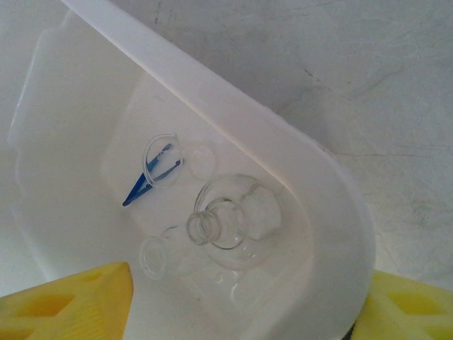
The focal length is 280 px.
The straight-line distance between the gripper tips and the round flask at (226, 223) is 17 cm.
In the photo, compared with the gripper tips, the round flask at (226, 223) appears higher.
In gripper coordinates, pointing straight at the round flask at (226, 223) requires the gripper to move down.
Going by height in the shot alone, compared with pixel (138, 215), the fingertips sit lower.
